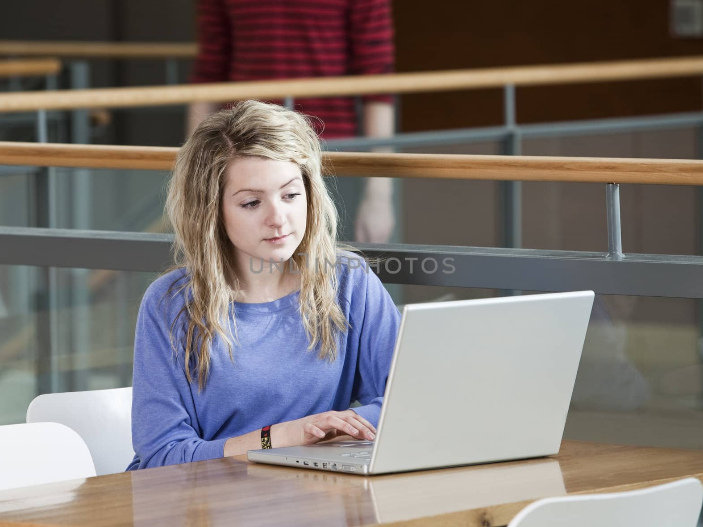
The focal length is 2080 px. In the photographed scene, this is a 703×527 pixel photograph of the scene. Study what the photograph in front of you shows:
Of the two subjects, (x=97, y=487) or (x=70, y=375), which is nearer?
(x=97, y=487)

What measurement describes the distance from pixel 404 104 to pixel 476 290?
11.6 metres

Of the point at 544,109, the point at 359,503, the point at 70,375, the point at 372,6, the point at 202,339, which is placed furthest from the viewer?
the point at 544,109

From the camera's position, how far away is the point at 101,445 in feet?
13.1

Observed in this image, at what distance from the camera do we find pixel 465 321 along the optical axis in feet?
9.29

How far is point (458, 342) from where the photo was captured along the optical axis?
2846 millimetres

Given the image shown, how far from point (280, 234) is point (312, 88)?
12.1 feet

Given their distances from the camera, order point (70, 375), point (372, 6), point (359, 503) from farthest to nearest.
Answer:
1. point (372, 6)
2. point (70, 375)
3. point (359, 503)

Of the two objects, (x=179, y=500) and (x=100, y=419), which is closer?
(x=179, y=500)

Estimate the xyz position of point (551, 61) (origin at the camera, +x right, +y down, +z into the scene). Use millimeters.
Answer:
(1379, -1395, 14352)

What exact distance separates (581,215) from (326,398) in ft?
19.5

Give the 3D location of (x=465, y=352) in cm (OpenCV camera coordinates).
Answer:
(16, 12, 287)

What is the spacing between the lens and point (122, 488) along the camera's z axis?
9.59 ft

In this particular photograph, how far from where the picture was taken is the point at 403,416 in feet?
9.45

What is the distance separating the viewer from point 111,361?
5.84 meters

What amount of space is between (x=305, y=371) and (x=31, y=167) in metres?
2.27

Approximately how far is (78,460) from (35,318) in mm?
2089

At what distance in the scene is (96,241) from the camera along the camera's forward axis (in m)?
4.80

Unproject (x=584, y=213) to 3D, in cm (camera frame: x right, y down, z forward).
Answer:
(106, -23, 950)

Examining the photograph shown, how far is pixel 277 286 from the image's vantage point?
3.85m

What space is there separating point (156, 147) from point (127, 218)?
2.28m

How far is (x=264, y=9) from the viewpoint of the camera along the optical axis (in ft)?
23.5

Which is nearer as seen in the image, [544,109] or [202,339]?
[202,339]
